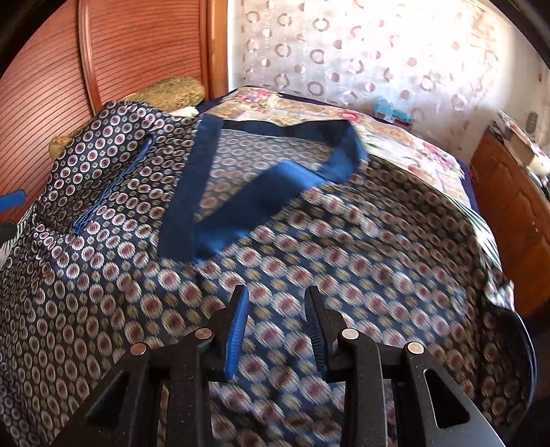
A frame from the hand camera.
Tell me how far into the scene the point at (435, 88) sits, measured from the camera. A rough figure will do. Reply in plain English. Measured from the camera, the point at (435, 88) is 118 centimetres away.
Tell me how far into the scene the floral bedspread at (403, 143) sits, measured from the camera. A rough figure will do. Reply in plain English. Measured from the camera, the floral bedspread at (403, 143) is 97 centimetres away.
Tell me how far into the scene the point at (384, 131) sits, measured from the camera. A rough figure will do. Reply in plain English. Measured from the camera, the point at (384, 131) is 103 centimetres away.
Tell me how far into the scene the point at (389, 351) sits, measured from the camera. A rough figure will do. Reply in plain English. Measured from the camera, the point at (389, 351) is 6 centimetres away.
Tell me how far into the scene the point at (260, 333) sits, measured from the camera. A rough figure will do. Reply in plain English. Measured from the camera, the point at (260, 333) is 13 centimetres away.
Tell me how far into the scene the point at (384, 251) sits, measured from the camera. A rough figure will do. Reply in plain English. Measured from the camera, the point at (384, 251) is 17 centimetres away.
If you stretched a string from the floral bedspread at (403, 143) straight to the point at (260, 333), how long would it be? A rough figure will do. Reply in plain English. distance from the floral bedspread at (403, 143) to the point at (260, 333) is roughly 119 centimetres
